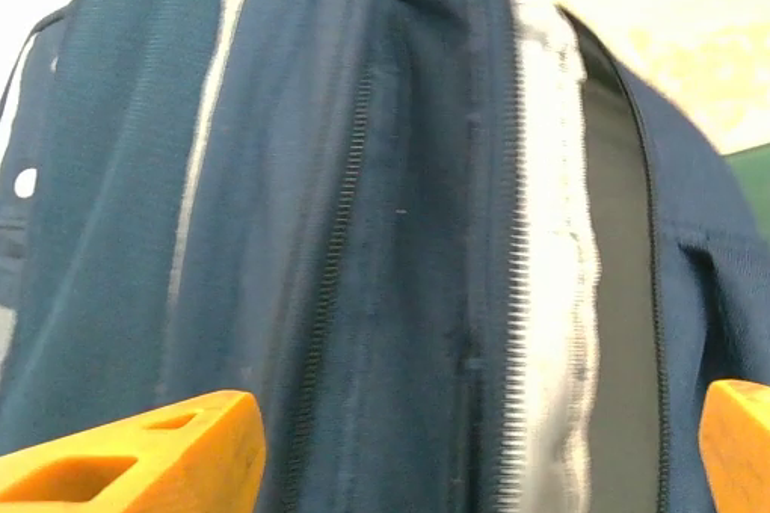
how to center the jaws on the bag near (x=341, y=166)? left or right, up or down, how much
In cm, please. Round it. left 3 cm, up 2 cm
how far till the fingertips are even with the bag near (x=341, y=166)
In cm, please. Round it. roughly 5 cm
